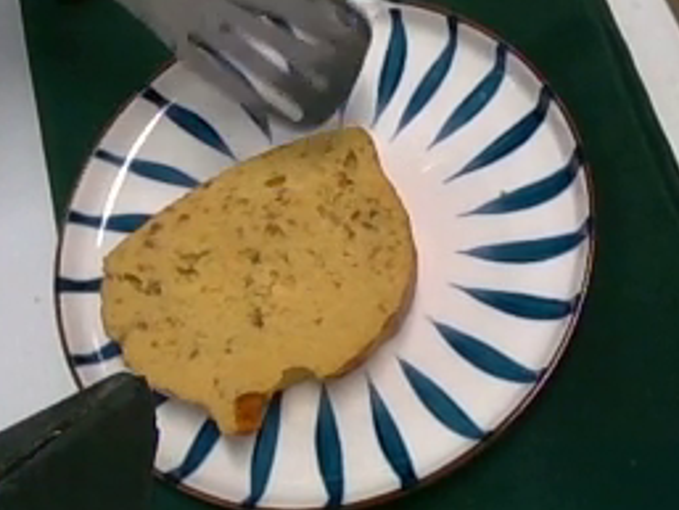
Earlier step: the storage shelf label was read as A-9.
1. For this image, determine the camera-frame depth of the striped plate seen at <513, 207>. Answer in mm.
372
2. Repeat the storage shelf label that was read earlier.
The storage shelf label was read as A-9.
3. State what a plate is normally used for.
A plate is normally used for holding and serving food.
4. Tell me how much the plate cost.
I can't tell the plate's price from the photo.
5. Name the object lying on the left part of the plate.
It looks like a slice of bread with brownish-green flecks.
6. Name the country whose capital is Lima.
Peru
